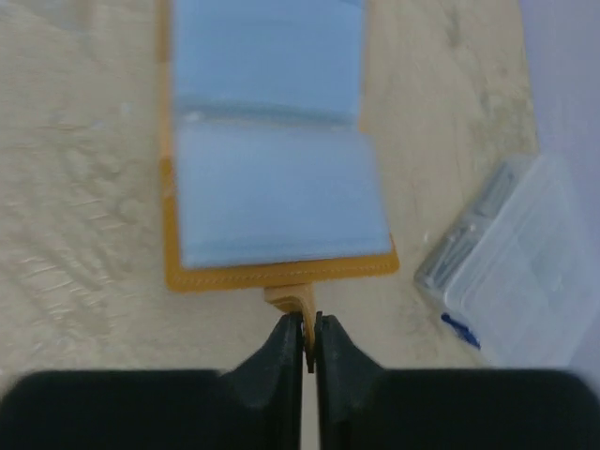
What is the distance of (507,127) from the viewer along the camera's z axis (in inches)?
12.28

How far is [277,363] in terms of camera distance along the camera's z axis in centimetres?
9.0

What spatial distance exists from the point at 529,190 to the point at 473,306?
0.305 feet

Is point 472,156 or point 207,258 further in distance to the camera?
point 472,156

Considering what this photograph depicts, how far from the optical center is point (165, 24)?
0.559 feet

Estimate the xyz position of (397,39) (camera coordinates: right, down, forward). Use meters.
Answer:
(0.057, -0.108, 0.235)

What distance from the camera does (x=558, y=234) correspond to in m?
0.327

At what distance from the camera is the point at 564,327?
0.372 metres

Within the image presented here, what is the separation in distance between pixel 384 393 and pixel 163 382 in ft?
0.059

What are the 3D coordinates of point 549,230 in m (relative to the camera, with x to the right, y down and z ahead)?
(0.201, 0.004, 0.317)

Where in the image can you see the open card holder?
(277,274)

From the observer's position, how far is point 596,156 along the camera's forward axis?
30.7cm

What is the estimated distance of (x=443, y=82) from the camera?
26.4 cm

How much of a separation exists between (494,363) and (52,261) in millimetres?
313

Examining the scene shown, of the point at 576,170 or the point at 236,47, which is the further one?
the point at 576,170

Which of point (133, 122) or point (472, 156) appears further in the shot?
point (472, 156)

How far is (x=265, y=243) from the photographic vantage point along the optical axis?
0.127 meters

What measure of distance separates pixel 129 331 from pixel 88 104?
0.103 m
